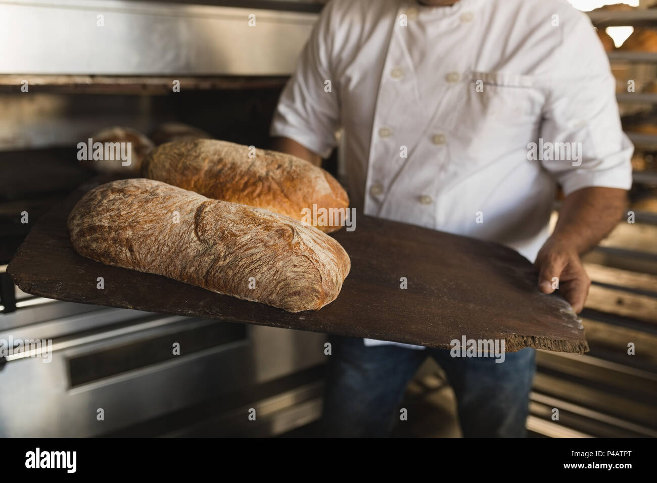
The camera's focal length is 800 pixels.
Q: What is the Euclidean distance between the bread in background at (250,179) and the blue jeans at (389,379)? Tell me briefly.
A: 1.5 feet
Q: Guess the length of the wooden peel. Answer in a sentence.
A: It's 2.6 feet long.
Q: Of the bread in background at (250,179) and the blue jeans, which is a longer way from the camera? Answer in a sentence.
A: The blue jeans are the more distant one.
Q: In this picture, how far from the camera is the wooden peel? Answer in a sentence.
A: The camera is 3.6 feet from the wooden peel.
